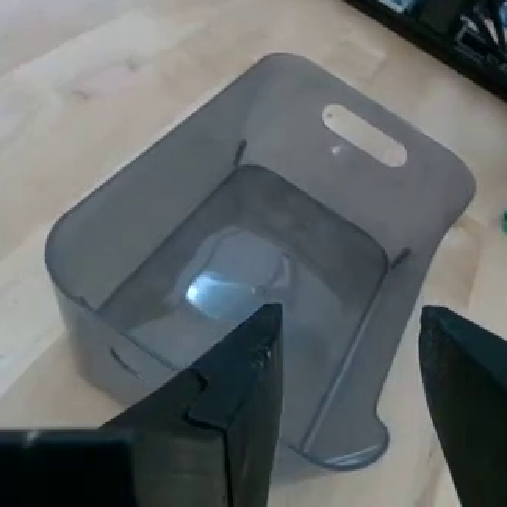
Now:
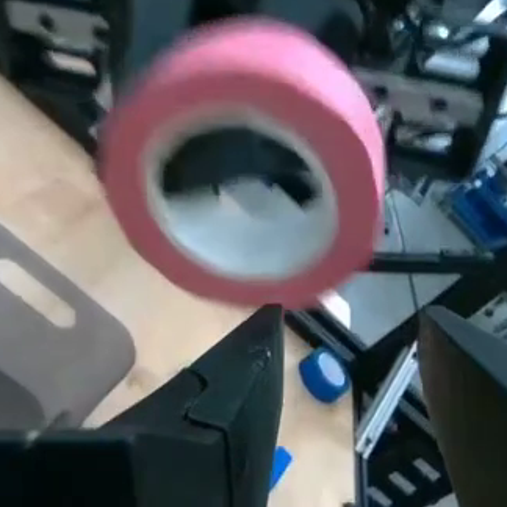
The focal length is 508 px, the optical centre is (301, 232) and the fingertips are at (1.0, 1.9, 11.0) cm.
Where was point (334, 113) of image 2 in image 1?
out of view
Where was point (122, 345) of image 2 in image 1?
[459, 175]
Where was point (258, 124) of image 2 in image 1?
out of view
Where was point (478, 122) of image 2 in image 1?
out of view
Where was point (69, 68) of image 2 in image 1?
out of view
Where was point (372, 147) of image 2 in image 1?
out of view
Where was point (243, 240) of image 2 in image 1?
out of view
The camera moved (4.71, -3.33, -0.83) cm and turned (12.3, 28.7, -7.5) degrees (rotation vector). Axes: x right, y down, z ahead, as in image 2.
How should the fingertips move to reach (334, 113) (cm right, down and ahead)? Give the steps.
In image 1: out of view, so can't triangulate
Depth by eye ≈ 9.4 cm
Right of the camera = (x − centre x) × depth / focal length = (334 − 301) × 9.4 / 508 = 0.6 cm
Down from the camera = (y − centre y) × depth / focal length = (113 − 232) × 9.4 / 508 = -2.2 cm
Offset = (right, down, depth) − fingertips = (0.6, -2.2, 9.4) − (1.0, 1.9, 11.0) = (-0.4, -4.1, -1.6) cm
Would the fingertips close on that exact spot? no
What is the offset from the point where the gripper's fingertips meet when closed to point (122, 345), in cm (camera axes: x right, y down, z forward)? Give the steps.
In image 1: (459, 175)
Lens distortion: small
Without the rotation = (459, 175) rotated by (-12.3, -28.7, 7.5) degrees = (197, 290)
Disparity in x = 197 − 122 = 75 px
Pixels from centre = 197 − 301 = -104 px
Depth = (focal length × move right − pixels from centre × move ahead) / disparity = (508 × 4.71 − (-104) × (-0.83)) / 75 = (2392.68 − 86.32) / 75 = 2306.36 / 75 = 30.8 cm
Right of the camera = (x − centre x) × depth / focal length = (122 − 301) × 30.8 / 508 = -10.9 cm
Down from the camera = (y − centre y) × depth / focal length = (345 − 232) × 30.8 / 508 = 6.9 cm
Offset = (right, down, depth) − fingertips = (-10.9, 6.9, 30.8) − (1.0, 1.9, 11.0) = (-11.9, 5.0, 19.8) cm
Would the fingertips close on that exact spot? no
